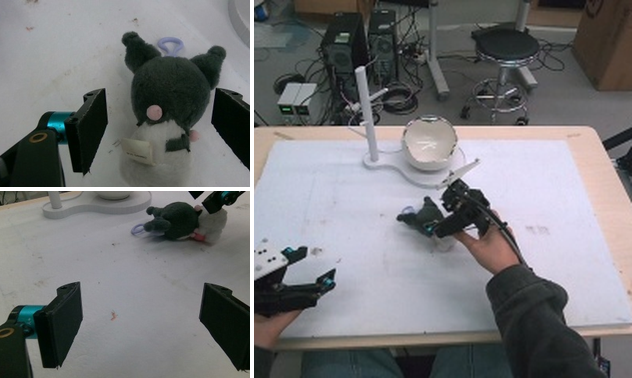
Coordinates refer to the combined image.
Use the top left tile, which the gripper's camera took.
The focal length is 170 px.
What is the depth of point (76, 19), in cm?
21.3
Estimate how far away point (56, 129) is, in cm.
7.6
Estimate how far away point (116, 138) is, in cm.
15.4
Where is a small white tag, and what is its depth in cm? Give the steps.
Location: (136, 149)
Endpoints: (122, 149), (153, 154)
Size in pixels = sqrt((153 - 122)**2 + (154 - 149)**2) = 31 px
Actual size ~ 1.5 cm
Depth = focal length * actual size / size in pixels = 170 * 1.5 / 31 = 8.2 cm
